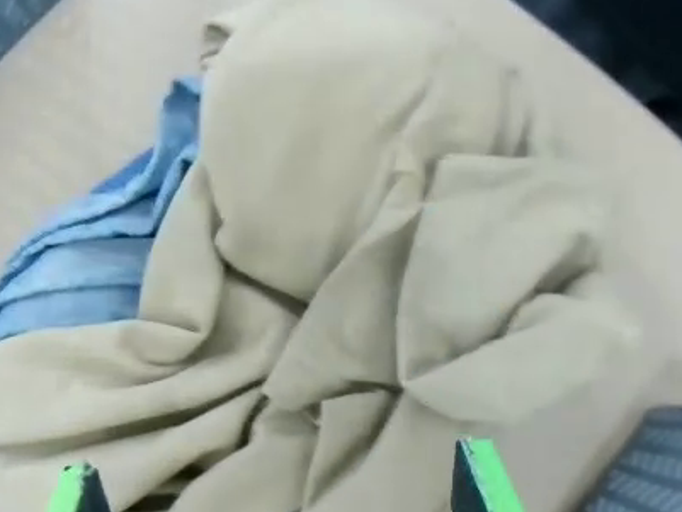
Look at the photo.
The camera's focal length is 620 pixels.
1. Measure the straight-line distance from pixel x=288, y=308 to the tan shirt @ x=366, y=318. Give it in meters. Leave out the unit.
0.032
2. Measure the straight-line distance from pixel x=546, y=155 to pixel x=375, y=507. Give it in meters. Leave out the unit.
0.144
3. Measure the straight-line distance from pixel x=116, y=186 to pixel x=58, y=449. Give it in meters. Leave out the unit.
0.120
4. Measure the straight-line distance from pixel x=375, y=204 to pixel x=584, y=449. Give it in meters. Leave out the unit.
0.208
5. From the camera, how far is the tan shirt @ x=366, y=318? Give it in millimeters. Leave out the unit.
219
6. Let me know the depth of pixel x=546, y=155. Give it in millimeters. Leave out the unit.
221
